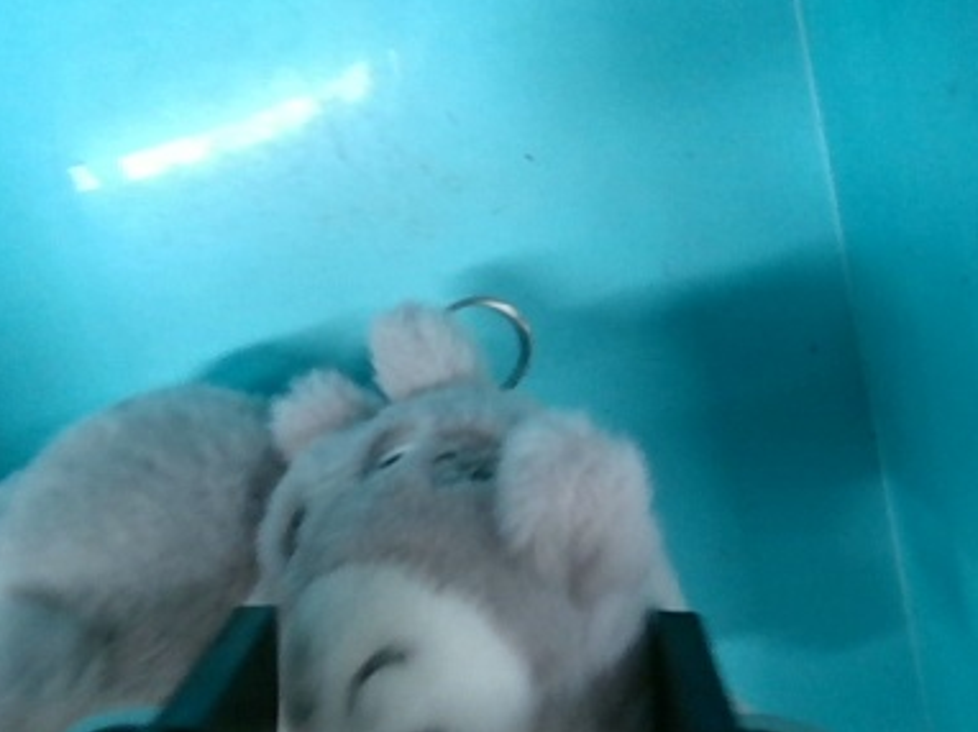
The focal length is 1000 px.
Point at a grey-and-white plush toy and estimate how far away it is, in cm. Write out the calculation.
Pixel: (462, 556)
Edge pixels: (280, 614), (646, 614)
Size in pixels = 646 − 280 = 366 px
Real size ≈ 5.6 cm
Depth = focal length × real size / size in pixels = 1000 × 5.6 / 366 = 15.3 cm
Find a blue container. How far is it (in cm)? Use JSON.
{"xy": [154, 37], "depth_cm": 22.3}
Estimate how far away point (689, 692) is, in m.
0.131
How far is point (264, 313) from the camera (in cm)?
23.8
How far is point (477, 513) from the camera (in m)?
0.151
